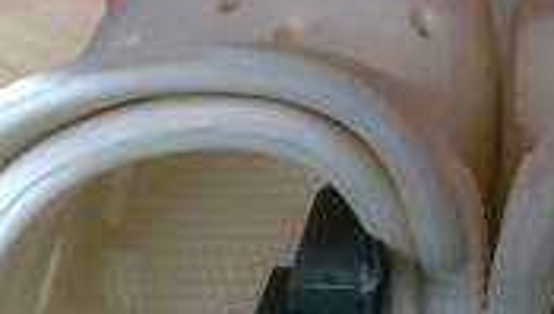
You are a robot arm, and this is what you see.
1. how far is the spot at pixel <175, 268> from the spot at pixel <4, 245> in real life
(A) 2.5 in
(B) 9.6 in
(C) 4.9 in
(A)
2. Tell me how far into the scene the spot at pixel <175, 268> sits, measured from the camera.
(A) 21.3 in
(B) 11.7 in
(C) 6.5 in
(C)
3. How far into the scene is the spot at pixel <4, 245>, counting from the camera?
(A) 2.1 in
(B) 4.1 in
(C) 1.1 in
(B)
4. Compute the norm of the vector from the spot at pixel <210, 264> to the spot at pixel <207, 103>.
(A) 3.3 in
(B) 1.6 in
(C) 2.3 in
(D) 1.1 in
(A)
5. Depth reading at the spot at pixel <299, 1>?
(A) 5.3 in
(B) 3.2 in
(A)
6. What is the depth separation between the spot at pixel <356, 290> and the spot at pixel <210, 264>, the farther of the two?
(A) 6.8 in
(B) 3.4 in
(B)
7. Work out how far the spot at pixel <337, 33> is from the camera's viewpoint.
(A) 28.6 in
(B) 4.7 in
(C) 15.7 in
(D) 8.6 in
(B)
8. How much distance separates the camera from the spot at pixel <207, 103>?
(A) 5.1 in
(B) 8.0 in
(C) 3.2 in
(C)
